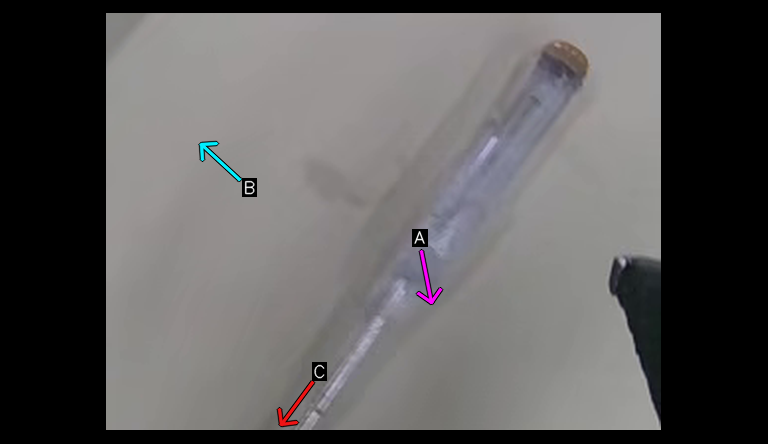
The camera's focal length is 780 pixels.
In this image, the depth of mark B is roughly 19.4 centimetres.
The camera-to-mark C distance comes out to 19.0 centimetres.
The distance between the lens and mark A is 19.7 centimetres.
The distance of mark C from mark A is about 4.8 centimetres.
